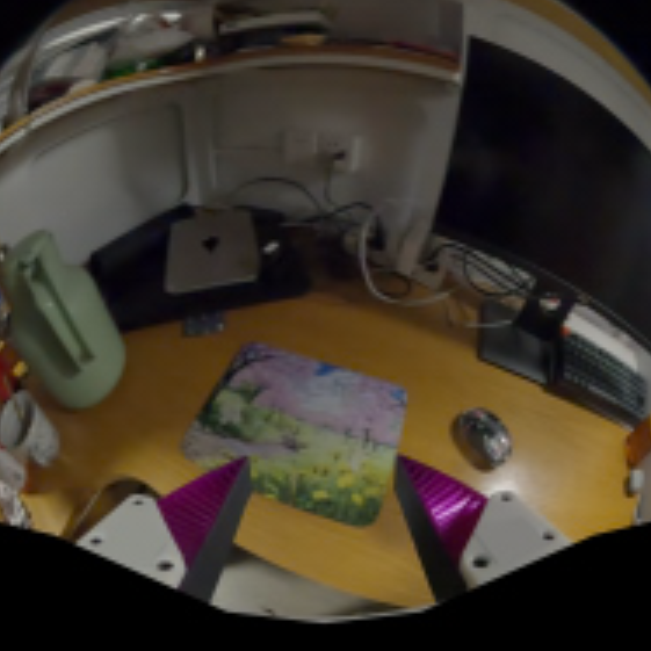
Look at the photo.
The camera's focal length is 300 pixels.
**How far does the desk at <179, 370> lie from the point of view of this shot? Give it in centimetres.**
43.1 centimeters.

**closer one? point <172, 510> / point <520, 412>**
Point <172, 510>.

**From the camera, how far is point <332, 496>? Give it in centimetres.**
32.1 centimeters.

